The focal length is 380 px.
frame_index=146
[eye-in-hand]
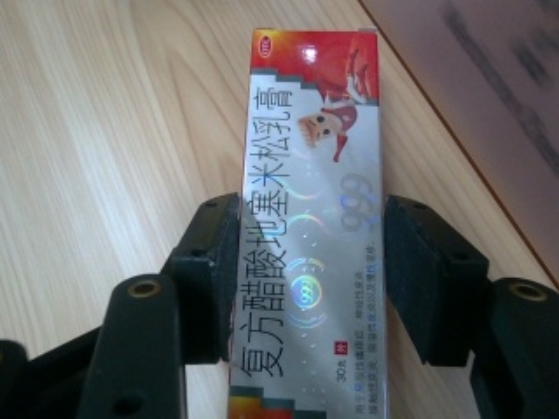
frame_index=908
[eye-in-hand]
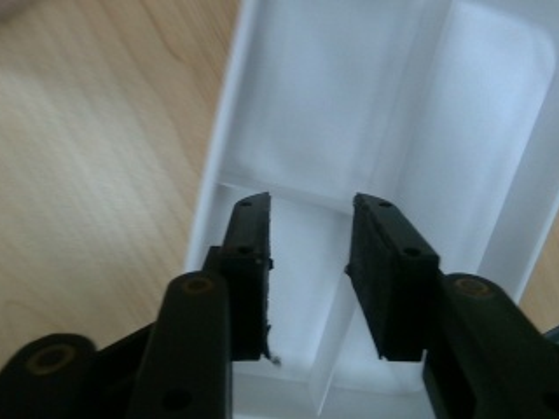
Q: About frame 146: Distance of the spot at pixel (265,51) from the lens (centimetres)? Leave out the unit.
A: 10.2
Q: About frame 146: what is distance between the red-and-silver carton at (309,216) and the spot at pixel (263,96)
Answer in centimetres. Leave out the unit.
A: 3.4
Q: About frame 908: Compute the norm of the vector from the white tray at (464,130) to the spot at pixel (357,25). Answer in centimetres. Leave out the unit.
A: 7.5
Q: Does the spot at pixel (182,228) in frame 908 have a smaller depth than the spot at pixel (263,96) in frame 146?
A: No
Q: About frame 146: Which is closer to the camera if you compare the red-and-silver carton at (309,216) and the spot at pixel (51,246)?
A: red-and-silver carton at (309,216)
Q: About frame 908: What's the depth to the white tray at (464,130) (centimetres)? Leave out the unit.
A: 19.2
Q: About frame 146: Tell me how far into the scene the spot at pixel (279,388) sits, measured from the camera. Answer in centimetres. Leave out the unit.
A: 8.2
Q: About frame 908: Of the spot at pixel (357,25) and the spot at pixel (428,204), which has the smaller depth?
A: spot at pixel (357,25)
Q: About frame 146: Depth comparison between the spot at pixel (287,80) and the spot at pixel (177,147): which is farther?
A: spot at pixel (177,147)
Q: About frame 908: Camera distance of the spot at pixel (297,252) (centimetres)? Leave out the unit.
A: 19.6
